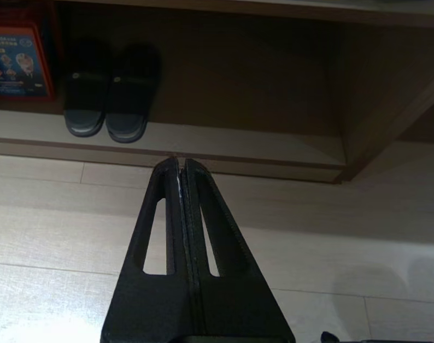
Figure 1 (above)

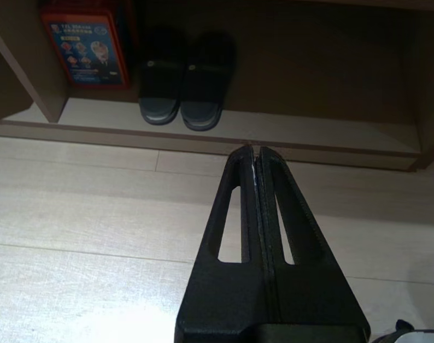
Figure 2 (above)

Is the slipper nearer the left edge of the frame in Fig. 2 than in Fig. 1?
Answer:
no
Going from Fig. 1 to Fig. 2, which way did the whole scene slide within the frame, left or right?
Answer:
right
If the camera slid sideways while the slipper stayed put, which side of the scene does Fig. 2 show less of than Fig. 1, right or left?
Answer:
right
